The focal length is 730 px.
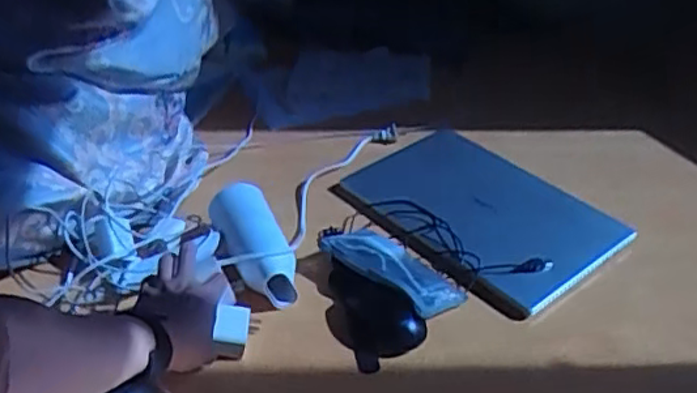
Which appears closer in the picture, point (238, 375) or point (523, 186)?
point (238, 375)

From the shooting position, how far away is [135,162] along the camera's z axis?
1086mm

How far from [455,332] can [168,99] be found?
23.33 inches

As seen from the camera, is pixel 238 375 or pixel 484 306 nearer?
pixel 238 375

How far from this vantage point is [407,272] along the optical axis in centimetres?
91.6

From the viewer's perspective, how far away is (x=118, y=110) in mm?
1043

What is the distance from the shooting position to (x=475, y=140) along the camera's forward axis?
4.265ft

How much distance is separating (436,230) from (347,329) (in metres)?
0.21

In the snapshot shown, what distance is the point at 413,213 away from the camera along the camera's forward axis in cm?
104.2

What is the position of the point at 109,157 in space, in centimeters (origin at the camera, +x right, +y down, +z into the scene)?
(-33.5, -5.5, 102.4)

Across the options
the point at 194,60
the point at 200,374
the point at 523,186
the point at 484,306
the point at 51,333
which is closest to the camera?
the point at 51,333

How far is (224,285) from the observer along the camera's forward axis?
2.867 feet

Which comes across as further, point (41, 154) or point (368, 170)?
point (368, 170)

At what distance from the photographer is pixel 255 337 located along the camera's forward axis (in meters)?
0.86

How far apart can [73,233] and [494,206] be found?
0.58 metres

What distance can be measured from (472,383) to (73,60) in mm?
649

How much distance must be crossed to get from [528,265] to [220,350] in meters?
0.40

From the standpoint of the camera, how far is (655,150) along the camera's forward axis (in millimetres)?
1199

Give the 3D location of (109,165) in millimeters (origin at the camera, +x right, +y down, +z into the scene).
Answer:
(-335, -44, 1023)

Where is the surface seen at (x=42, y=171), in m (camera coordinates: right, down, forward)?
(-0.392, -0.032, 0.935)

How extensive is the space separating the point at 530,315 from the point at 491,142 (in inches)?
19.62

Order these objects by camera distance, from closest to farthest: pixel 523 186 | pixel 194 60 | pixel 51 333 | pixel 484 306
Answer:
1. pixel 51 333
2. pixel 484 306
3. pixel 523 186
4. pixel 194 60

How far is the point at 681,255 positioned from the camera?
1.01 m
